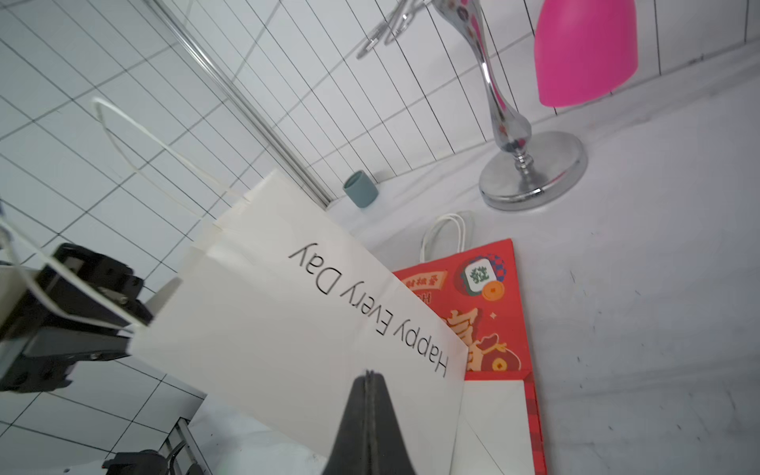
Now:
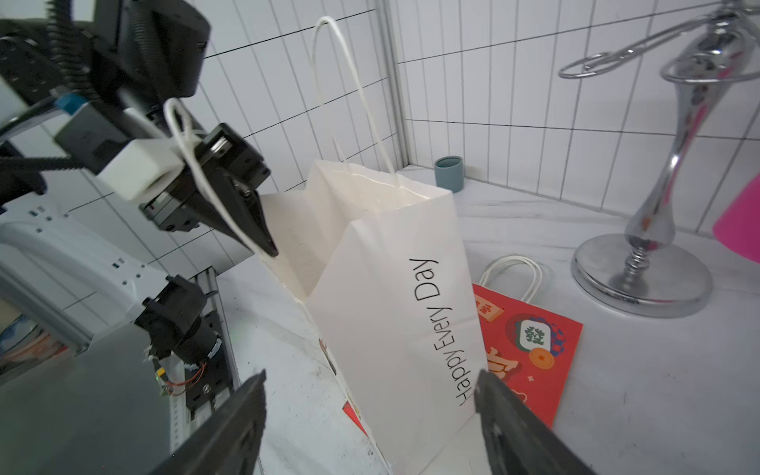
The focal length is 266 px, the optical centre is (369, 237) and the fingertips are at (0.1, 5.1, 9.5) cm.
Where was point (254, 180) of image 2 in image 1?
[126, 291]
